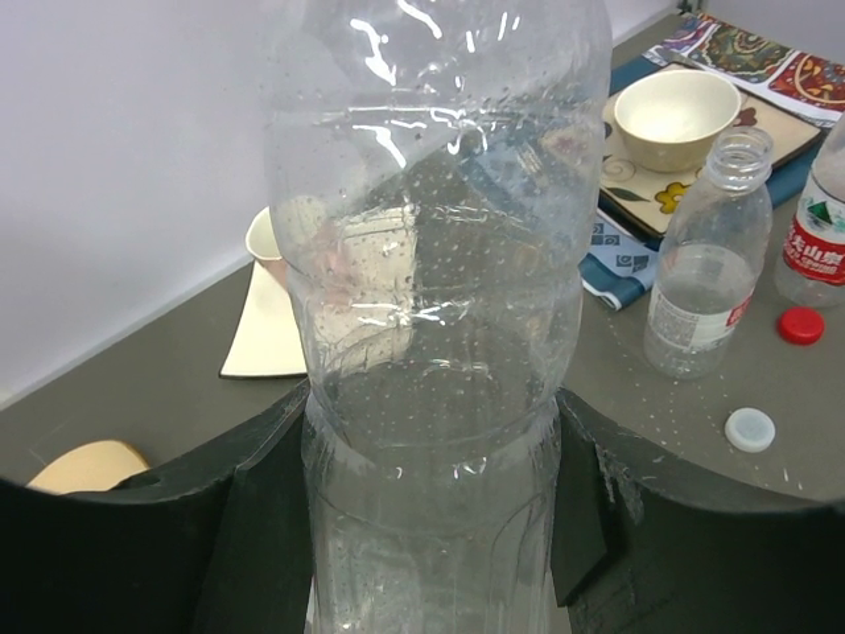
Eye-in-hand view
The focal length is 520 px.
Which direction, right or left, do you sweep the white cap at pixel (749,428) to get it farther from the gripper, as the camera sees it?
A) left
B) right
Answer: B
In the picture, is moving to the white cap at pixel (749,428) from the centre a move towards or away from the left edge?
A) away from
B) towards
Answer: A
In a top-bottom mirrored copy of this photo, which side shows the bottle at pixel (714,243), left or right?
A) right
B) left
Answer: A
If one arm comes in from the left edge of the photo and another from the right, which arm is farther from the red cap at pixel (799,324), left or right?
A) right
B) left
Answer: B
